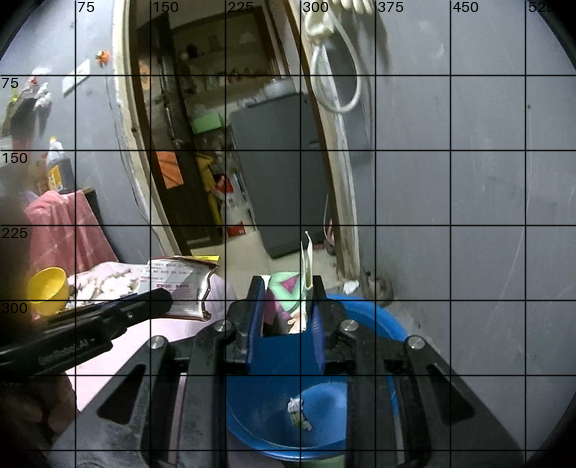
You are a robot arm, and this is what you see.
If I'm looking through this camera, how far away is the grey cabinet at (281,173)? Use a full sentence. The distance between the lens and the grey cabinet at (281,173) is 108.8 cm.
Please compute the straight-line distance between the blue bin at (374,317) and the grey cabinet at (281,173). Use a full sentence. A string stretched from the blue bin at (374,317) to the grey cabinet at (281,173) would measure 91.1 cm.
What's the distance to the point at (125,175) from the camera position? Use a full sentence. In this image, the depth of the point at (125,175) is roughly 63.3 cm.
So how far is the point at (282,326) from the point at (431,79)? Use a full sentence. The estimated distance from the point at (431,79) to the point at (282,326) is 54.8 cm.
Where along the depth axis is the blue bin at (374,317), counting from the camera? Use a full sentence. The z-distance from the camera to the blue bin at (374,317) is 28.8 cm.
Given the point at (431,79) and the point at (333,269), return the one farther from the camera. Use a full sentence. Ranking the point at (431,79) and the point at (333,269) by depth, the farther comes out as the point at (333,269).
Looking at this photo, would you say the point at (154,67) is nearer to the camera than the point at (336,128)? No
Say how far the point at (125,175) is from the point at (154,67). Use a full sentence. The Euclidean distance from the point at (125,175) to the point at (154,67) measures 113.6 cm.
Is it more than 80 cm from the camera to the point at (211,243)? Yes
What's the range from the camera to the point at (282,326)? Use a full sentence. The distance from the camera to the point at (282,326) is 10.4 cm.
